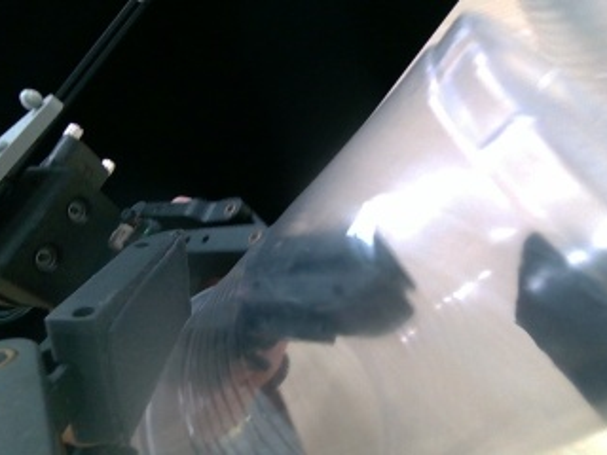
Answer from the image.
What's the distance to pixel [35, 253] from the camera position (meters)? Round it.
Somewhere near 0.14 meters.
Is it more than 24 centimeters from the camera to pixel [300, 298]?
No
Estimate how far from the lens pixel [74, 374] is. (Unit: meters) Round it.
Pixel [74, 374] sits about 0.06 meters away.
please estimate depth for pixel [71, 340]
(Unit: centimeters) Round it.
I'd estimate 6 centimeters.
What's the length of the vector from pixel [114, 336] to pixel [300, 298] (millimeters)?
Around 48 millimeters.
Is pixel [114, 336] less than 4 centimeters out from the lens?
No
